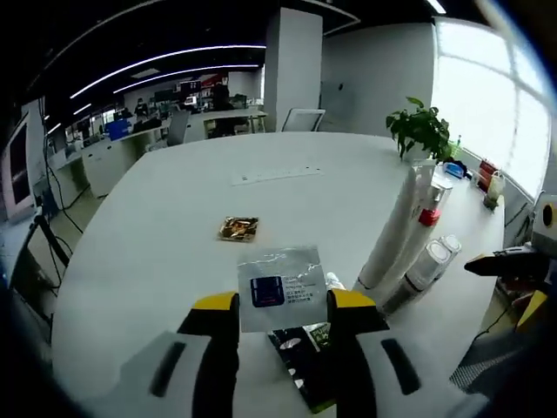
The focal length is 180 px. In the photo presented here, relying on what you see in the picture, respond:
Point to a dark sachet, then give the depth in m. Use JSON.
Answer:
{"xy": [305, 361], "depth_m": 0.143}

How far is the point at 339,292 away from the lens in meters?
0.102

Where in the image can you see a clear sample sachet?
[282, 287]

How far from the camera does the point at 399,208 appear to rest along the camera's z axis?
0.424 ft

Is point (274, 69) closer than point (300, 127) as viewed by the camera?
No

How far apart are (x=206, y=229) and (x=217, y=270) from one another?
0.328ft

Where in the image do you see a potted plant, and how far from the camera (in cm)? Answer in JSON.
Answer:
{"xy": [420, 130], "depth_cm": 60.2}

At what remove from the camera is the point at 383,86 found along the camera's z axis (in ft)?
6.499

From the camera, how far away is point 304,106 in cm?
261.3

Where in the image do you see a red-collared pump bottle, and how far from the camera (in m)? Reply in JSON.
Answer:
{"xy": [428, 212], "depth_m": 0.152}

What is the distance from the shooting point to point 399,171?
62.2 centimetres

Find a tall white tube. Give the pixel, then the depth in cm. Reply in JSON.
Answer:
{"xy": [392, 231], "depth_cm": 14.4}

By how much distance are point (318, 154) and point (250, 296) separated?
2.181 feet

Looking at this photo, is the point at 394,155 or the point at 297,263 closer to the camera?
the point at 297,263

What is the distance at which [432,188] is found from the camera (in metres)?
0.141

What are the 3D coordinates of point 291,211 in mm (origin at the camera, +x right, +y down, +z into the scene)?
(18, 6, 376)

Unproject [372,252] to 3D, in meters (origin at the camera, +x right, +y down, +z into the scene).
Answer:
(0.098, 0.049, 0.179)

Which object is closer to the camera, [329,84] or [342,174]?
[342,174]

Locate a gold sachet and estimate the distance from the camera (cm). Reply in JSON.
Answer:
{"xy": [238, 228], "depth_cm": 32.4}

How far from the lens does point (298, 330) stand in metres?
0.174

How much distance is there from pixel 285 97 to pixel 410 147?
7.430 feet

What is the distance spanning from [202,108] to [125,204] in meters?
4.812

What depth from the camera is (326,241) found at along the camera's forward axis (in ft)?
1.002
